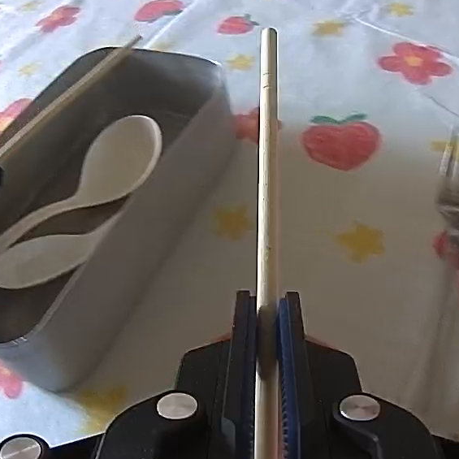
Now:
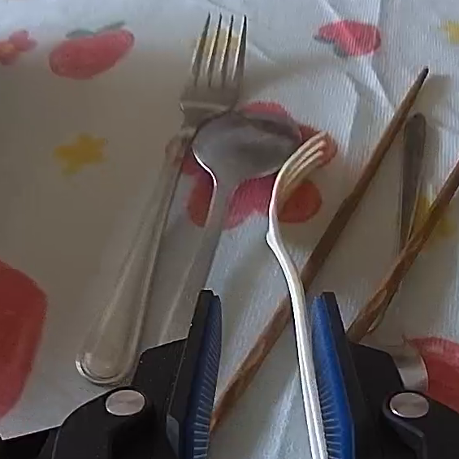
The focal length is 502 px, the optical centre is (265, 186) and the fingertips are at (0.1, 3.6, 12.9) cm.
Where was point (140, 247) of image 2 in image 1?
[435, 328]
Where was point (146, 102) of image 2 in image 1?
[405, 198]
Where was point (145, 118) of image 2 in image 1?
[407, 213]
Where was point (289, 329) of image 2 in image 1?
out of view
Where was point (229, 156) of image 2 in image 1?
out of view
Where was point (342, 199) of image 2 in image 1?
out of view
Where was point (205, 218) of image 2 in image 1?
out of view
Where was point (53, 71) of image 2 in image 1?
[310, 156]
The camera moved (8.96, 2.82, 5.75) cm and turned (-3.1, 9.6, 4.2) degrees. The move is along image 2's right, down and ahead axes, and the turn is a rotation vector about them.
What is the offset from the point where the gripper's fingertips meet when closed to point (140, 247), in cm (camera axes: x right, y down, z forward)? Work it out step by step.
In image 1: (435, 328)
Lens distortion: too large to triangulate
Depth: about 18.0 cm
Right of the camera: about -4.6 cm
Down from the camera: about 2.3 cm
From the fingertips = (right, down, depth) - fingertips = (-4.6, 2.3, 18.0) - (0.1, 3.6, 12.9) = (-4.7, -1.3, 5.1) cm
Would the fingertips close on that exact spot? no
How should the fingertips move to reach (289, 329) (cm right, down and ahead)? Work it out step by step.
In image 1: out of view, so can't triangulate
Depth: about 15.8 cm
Right of the camera: about 0.8 cm
Down from the camera: about 4.7 cm
From the fingertips = (right, down, depth) - fingertips = (0.8, 4.7, 15.8) - (0.1, 3.6, 12.9) = (0.7, 1.1, 2.9) cm
Would the fingertips close on that exact spot? no
